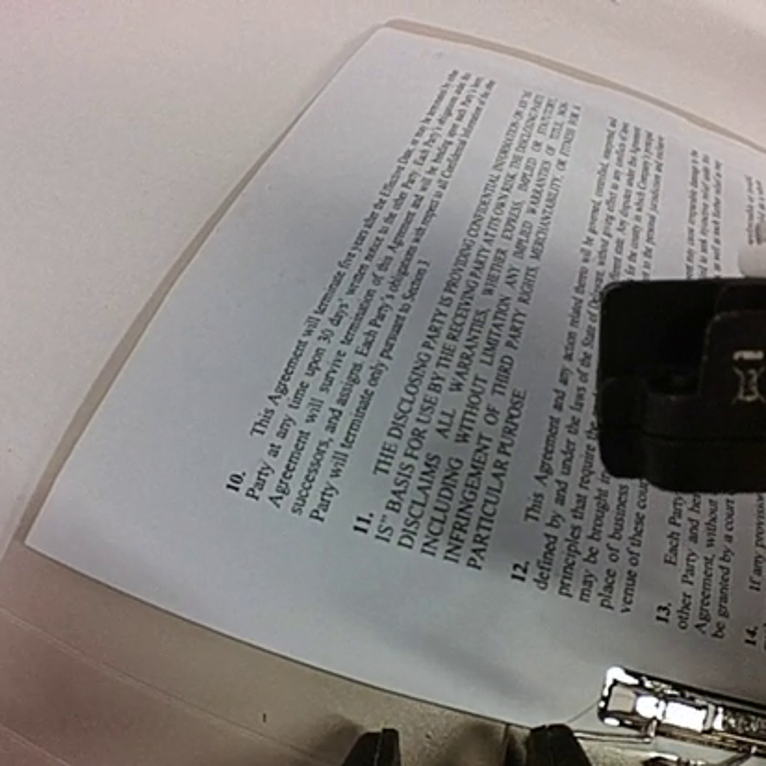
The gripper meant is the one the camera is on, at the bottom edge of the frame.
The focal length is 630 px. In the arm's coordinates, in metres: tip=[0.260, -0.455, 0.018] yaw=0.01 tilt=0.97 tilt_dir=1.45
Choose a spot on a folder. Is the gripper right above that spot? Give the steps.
Folder: pixel (51, 698)
Spot straight below the gripper: (450, 761)
Gap right in the picture ≈ -0.073 m
Gap up in the picture ≈ 0.004 m
Picture right, in the arm's axes = (cos(yaw), sin(yaw)) = (cos(0.01), sin(0.01)) = (1.000, 0.010)
Picture up, in the arm's axes = (-sin(yaw), cos(yaw)) = (-0.010, 1.000)
Move = gap right · picture right + gap up · picture up = -0.073 · (1.000, 0.010) + 0.004 · (-0.010, 1.000) = (-0.073, 0.003) m
New position = tip + move = (0.260, -0.455) + (-0.073, 0.003) = (0.187, -0.452) m
Length of the move = √((-0.073)² + 0.003²) = 0.073 m
Lined up (within 0.02 m)? 0.073 ≥ 0.02, so no
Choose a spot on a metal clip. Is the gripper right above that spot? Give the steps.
Metal clip: pixel (731, 727)
Spot straight below the gripper: (450, 761)
Gap right in the picture ≈ 0.057 m
Gap up in the picture ≈ 0.003 m
Picture right, in the arm's axes = (cos(yaw), sin(yaw)) = (cos(0.01), sin(0.01)) = (1.000, 0.010)
Picture up, in the arm's axes = (-sin(yaw), cos(yaw)) = (-0.010, 1.000)
Move = gap right · picture right + gap up · picture up = 0.057 · (1.000, 0.010) + 0.003 · (-0.010, 1.000) = (0.057, 0.004) m
New position = tip + move = (0.260, -0.455) + (0.057, 0.004) = (0.317, -0.451) m
Length of the move = √(0.057² + 0.004²) = 0.057 m
Lined up (within 0.02 m)? 0.057 ≥ 0.02, so no
